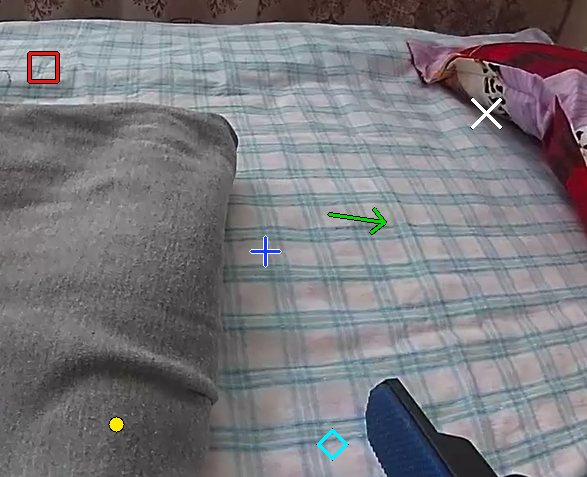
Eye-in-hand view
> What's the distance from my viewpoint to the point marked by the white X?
around 20.5 in
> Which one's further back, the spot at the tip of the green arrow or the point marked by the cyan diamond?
the spot at the tip of the green arrow
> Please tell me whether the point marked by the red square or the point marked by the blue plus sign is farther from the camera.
the point marked by the red square
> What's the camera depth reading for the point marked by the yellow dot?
around 6.9 in
